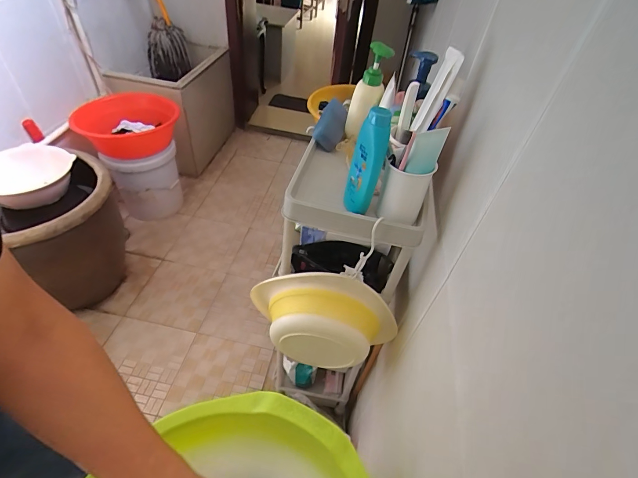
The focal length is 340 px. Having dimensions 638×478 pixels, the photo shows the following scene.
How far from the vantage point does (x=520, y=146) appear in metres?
0.338

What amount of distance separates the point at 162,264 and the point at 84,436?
51.16 inches

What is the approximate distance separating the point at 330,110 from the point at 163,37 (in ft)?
5.480

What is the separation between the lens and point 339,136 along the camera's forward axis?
27.02 inches

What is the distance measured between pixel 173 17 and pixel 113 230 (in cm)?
146.2

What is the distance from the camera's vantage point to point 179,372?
123.9 centimetres

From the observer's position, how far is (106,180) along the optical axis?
114.1cm

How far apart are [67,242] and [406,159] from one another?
1.120m

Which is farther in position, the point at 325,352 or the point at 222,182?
the point at 222,182

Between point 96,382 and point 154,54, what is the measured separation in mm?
2051

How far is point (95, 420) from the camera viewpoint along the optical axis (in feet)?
1.077

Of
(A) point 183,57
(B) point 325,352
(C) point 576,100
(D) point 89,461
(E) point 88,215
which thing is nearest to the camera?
(C) point 576,100

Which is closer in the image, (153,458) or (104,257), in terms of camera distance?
(153,458)

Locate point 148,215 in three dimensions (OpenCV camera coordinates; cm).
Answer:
(-85.8, -11.8, 173.6)

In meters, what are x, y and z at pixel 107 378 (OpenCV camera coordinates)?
(-0.212, 0.139, 0.345)

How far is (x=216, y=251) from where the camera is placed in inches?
63.30

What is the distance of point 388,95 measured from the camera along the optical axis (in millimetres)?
608

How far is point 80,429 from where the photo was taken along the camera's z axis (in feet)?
1.064

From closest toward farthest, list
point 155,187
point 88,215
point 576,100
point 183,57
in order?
point 576,100 < point 88,215 < point 155,187 < point 183,57

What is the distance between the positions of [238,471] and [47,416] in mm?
271

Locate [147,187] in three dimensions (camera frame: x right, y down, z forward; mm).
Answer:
(-755, -227, 1516)

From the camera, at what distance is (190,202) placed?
5.860 ft

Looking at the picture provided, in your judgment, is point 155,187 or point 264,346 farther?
point 155,187
